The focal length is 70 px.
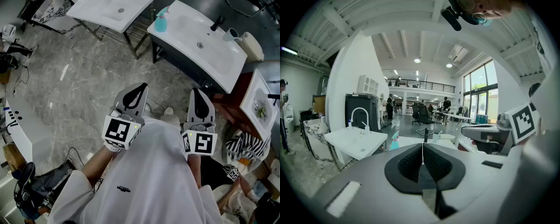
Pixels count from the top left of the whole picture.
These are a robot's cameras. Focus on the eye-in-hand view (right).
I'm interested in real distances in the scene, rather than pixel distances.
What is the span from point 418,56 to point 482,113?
6989 mm

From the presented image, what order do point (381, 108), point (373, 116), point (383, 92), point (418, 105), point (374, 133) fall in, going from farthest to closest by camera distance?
point (383, 92) → point (381, 108) → point (418, 105) → point (373, 116) → point (374, 133)

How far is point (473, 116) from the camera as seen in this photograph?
4.107 metres

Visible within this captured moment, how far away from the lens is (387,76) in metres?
6.454

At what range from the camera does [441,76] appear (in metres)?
5.992

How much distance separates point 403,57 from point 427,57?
2.360 m

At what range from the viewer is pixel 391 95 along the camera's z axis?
11.851 ft

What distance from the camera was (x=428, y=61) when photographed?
5.510 m

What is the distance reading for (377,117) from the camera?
1.297 metres

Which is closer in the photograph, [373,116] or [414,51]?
[373,116]

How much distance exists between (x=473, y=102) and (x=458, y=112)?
5.051ft

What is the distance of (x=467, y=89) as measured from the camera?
4948mm

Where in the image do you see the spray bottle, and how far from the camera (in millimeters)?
(394,141), 478 millimeters

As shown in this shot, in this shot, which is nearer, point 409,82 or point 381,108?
point 381,108

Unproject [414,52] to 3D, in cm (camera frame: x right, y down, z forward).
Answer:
(-58.1, -523.9, 477.3)

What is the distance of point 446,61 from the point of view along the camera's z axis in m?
4.904

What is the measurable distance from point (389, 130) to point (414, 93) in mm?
4862

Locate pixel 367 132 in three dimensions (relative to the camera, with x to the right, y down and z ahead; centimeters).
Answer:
(-67.7, 25.8, 68.0)
